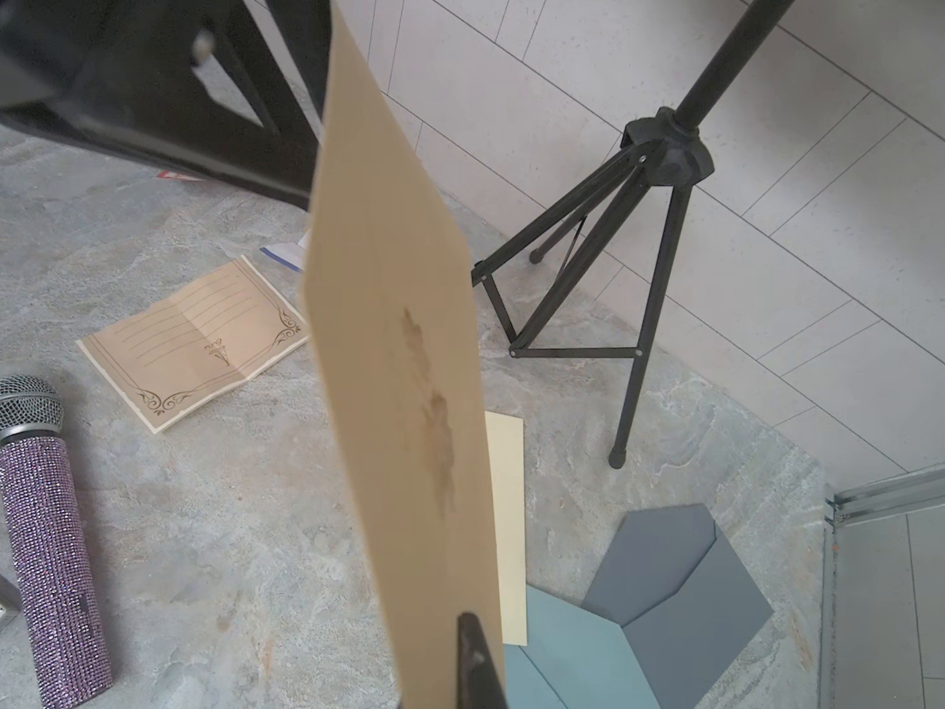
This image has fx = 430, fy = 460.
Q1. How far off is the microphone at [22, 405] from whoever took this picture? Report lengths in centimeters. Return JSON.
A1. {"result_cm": 33.7}

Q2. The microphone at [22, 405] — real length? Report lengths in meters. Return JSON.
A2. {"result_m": 0.234}

